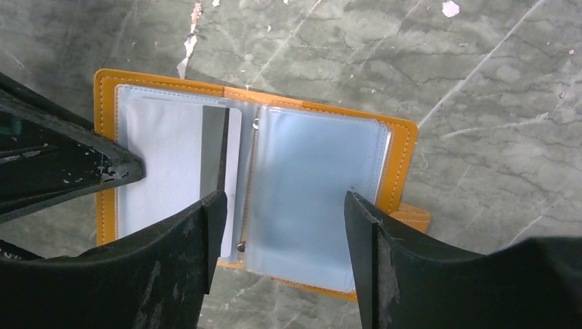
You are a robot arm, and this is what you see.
Let me know the depth of point column 554, row 31.
~12.9 centimetres
Tell me how far into the scene point column 458, row 20 sits, measured from the camera.
~13.4 centimetres
From this vantage point, how far off is point column 493, row 227?
~15.2 centimetres
Estimate the distance between the camera and point column 250, row 52.
~15.3 centimetres
